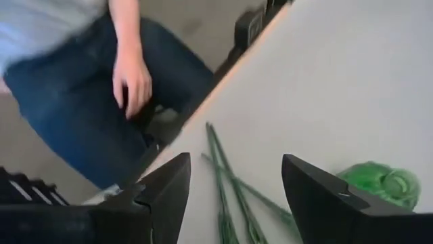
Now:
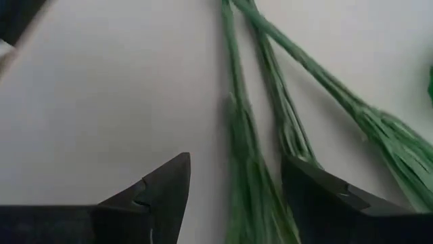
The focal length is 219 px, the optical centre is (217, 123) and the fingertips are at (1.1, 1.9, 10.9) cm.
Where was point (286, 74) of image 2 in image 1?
[249, 200]
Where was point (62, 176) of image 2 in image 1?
out of view
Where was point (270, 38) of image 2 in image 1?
[241, 186]
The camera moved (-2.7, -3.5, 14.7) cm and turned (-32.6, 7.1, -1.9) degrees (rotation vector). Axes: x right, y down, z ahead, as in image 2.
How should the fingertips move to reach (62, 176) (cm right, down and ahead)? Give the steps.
In image 1: out of view, so can't triangulate
Depth ≈ 11.8 cm
Right of the camera ≈ -8.5 cm
Down from the camera ≈ 2.9 cm
Offset = (right, down, depth) − fingertips = (-8.5, 2.9, 11.8) − (1.1, 1.9, 10.9) = (-9.6, 1.0, 0.9) cm
Between the fingers? no
